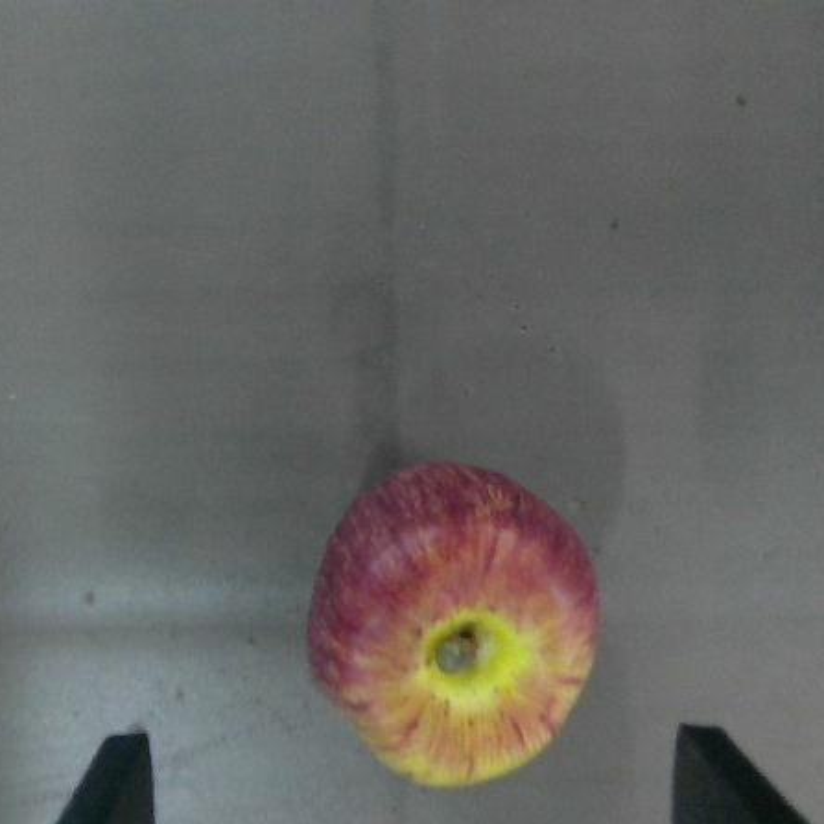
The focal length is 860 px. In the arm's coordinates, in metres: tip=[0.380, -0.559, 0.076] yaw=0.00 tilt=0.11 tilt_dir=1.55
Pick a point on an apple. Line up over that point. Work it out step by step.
Apple: at (454, 616)
Spot straight below the gripper: (403, 727)
Error right in the image ~ 0.011 m
Error up in the image ~ 0.022 m
Image right, in the arm's axes = (cos(yaw), sin(yaw)) = (cos(0.00), sin(0.00)) = (1.000, 0.000)
Image up, in the arm's axes = (-sin(yaw), cos(yaw)) = (0.000, 1.000)
Move = error right * image right + error up * image up = 0.011 * (1.000, 0.000) + 0.022 * (0.000, 1.000) = (0.011, 0.022) m
Goal = tip + move = (0.380, -0.559) + (0.011, 0.022) = (0.391, -0.537) m
Length of the move = sqrt(0.011**2 + 0.022**2) = 0.025 m
Already lined up (within 0.02 m)? 0.025 >= 0.02, so no
